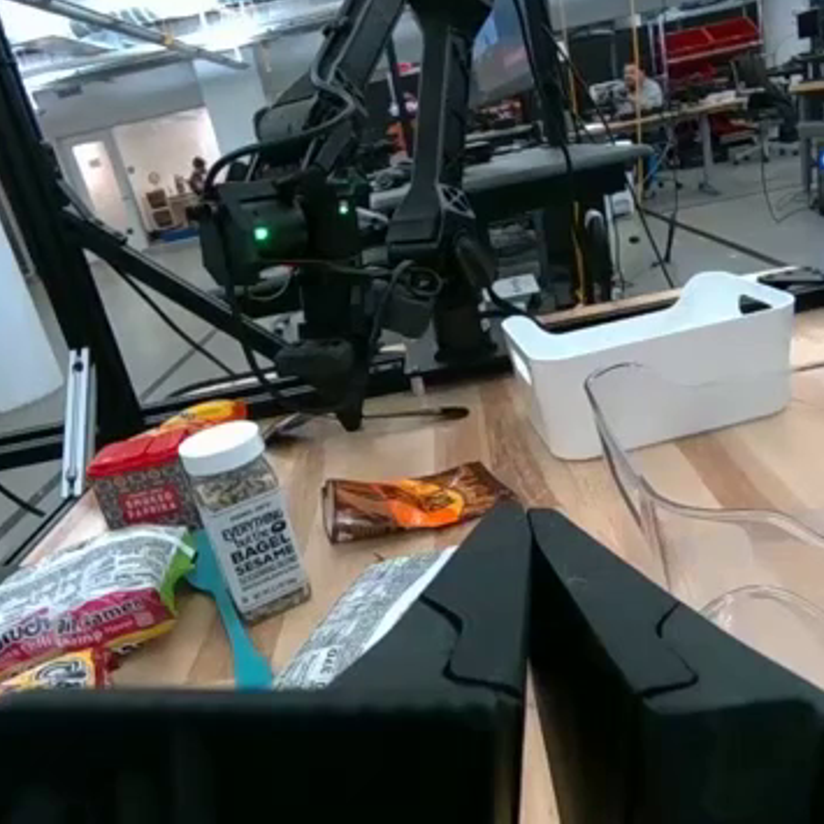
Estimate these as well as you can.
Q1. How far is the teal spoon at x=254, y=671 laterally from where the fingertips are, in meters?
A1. left: 0.117 m

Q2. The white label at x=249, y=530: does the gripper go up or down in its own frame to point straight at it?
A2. down

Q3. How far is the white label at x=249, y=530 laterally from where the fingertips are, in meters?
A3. left: 0.128 m

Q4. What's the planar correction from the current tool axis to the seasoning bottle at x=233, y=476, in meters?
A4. left: 0.133 m and down: 0.121 m

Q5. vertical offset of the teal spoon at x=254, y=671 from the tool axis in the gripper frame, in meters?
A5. down: 0.209 m

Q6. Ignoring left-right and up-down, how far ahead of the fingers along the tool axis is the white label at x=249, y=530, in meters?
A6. approximately 0.276 m

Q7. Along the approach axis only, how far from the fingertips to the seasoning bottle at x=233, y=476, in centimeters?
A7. approximately 27.2 cm

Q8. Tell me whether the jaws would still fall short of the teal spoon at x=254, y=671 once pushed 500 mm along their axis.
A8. no

